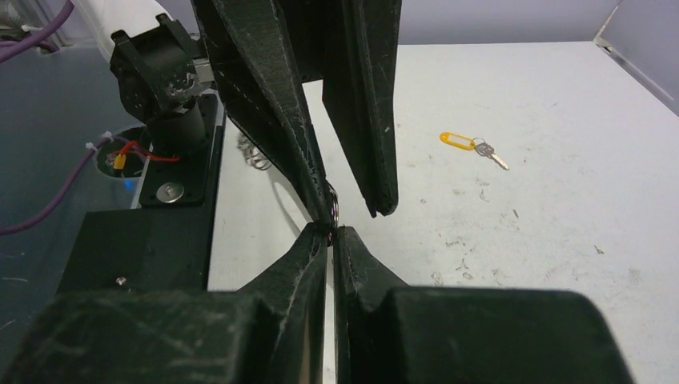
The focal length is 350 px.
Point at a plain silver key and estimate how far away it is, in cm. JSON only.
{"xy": [484, 150], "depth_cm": 47.5}
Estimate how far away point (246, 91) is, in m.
0.138
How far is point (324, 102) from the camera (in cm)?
16.8
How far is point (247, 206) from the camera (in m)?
0.396
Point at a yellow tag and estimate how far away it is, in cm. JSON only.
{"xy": [453, 139], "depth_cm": 48.5}
